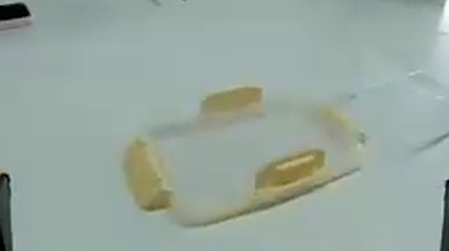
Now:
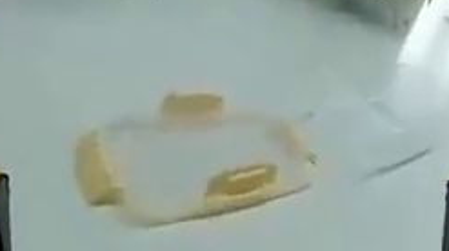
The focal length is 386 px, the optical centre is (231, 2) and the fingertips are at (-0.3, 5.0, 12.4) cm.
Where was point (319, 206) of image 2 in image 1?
[369, 187]
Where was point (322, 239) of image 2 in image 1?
[376, 219]
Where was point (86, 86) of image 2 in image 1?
[126, 96]
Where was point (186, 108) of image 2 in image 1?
[225, 104]
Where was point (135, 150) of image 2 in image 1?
[183, 151]
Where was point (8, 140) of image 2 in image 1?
[52, 157]
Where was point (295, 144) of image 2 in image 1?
[340, 127]
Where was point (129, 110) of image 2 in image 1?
[170, 114]
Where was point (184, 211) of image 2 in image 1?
[235, 207]
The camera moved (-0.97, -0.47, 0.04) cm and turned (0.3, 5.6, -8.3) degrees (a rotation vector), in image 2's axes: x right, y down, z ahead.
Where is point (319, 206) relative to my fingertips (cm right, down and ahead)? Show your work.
Match in image 1: (369, 187)
Lens distortion: too large to triangulate
Estimated depth ≈ 27.3 cm
Right of the camera ≈ 7.1 cm
Down from the camera ≈ 16.3 cm
Offset = (right, down, depth) − fingertips = (7.1, 16.3, 27.3) − (-0.3, 5.0, 12.4) = (7.4, 11.3, 14.9) cm
Would closing now pinch that exact spot? no
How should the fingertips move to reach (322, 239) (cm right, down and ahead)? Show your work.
Match in image 1: (376, 219)
Lens distortion: too large to triangulate
Estimated depth ≈ 23.9 cm
Right of the camera ≈ 6.7 cm
Down from the camera ≈ 17.3 cm
Offset = (right, down, depth) − fingertips = (6.7, 17.3, 23.9) − (-0.3, 5.0, 12.4) = (7.0, 12.3, 11.5) cm
Would closing now pinch that exact spot? no
